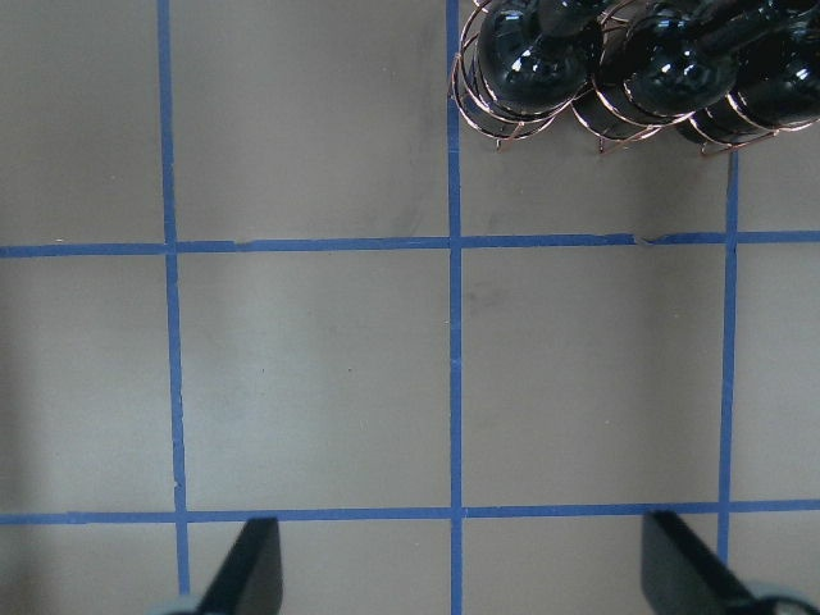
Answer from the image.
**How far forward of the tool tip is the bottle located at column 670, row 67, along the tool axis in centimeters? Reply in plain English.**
The along-axis distance from the fingertips to the bottle located at column 670, row 67 works out to 19.2 centimetres.

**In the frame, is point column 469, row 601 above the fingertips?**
No.

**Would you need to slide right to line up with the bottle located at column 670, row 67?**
Yes.

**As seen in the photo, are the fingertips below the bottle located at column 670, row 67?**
Yes.

